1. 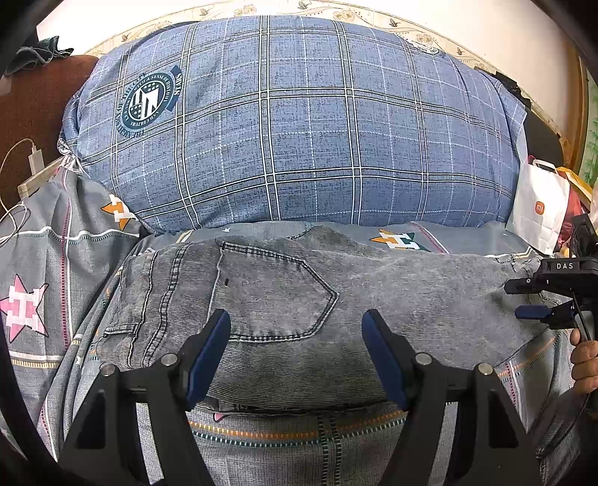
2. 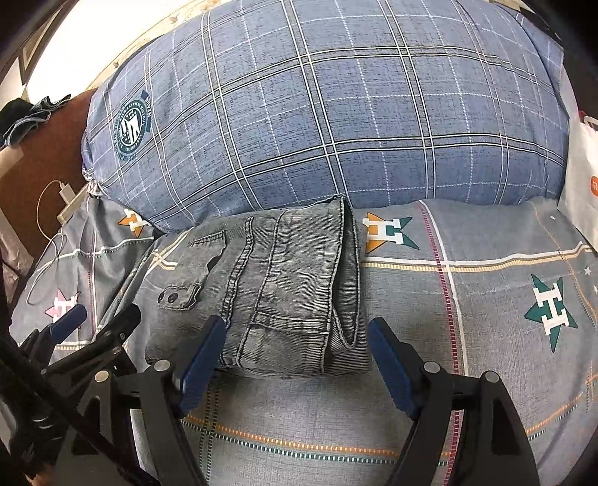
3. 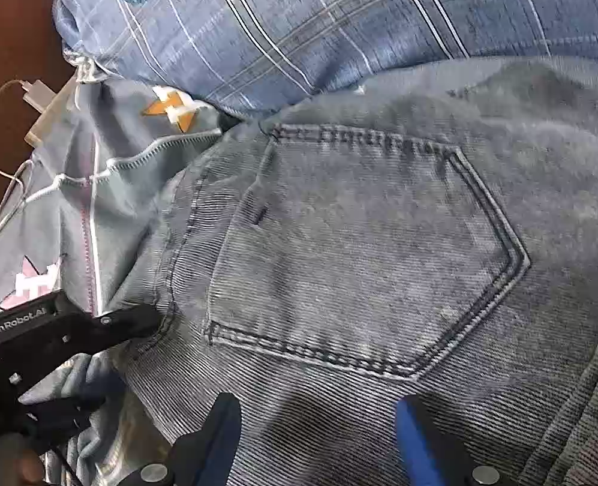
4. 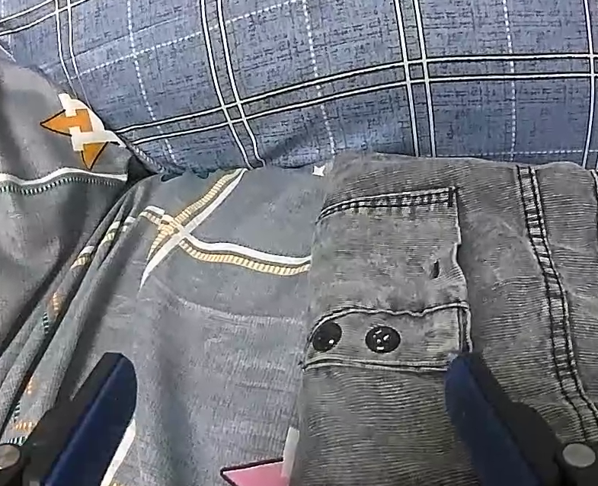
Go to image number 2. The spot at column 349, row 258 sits 22.6 centimetres from the camera.
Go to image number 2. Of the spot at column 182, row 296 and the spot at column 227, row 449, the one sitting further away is the spot at column 182, row 296.
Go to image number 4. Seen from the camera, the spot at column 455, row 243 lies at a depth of 23.6 centimetres.
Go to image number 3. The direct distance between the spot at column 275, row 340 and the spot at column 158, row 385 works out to 7.2 centimetres.
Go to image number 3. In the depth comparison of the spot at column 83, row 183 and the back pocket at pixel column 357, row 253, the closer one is the back pocket at pixel column 357, row 253.
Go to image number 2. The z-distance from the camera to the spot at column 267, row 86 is 29.1 centimetres.
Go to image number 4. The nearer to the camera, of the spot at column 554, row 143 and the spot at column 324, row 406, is the spot at column 324, row 406.
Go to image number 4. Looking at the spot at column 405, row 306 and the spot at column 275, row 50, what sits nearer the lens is the spot at column 405, row 306.
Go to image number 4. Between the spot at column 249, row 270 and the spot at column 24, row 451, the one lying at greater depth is the spot at column 249, row 270.
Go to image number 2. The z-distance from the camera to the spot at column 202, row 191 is 40.3 centimetres.
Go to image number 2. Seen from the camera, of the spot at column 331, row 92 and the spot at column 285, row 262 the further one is the spot at column 331, row 92.
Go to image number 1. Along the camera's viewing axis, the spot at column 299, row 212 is 43.3 centimetres out.
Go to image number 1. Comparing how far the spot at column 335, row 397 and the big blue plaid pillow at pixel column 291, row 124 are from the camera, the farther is the big blue plaid pillow at pixel column 291, row 124.
